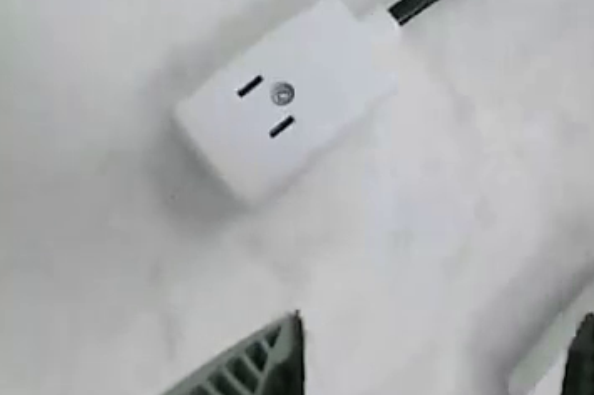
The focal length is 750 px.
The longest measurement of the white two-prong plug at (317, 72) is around 62mm.
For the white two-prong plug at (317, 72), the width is 31mm.
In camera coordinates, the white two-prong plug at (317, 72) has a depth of 192mm.
